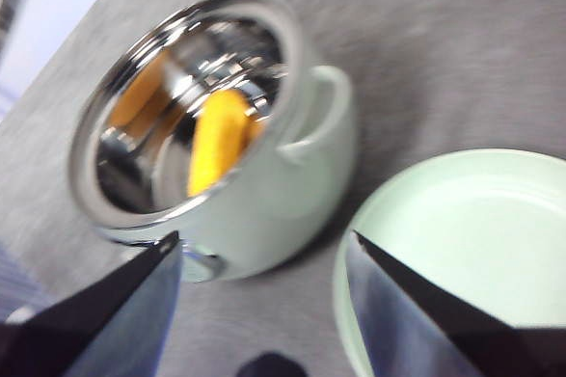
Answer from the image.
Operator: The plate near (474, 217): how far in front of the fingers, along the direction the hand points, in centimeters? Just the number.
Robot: 16.4
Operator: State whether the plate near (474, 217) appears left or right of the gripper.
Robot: right
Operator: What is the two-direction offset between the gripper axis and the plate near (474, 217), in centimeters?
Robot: 15.2 to the right, 8.2 down
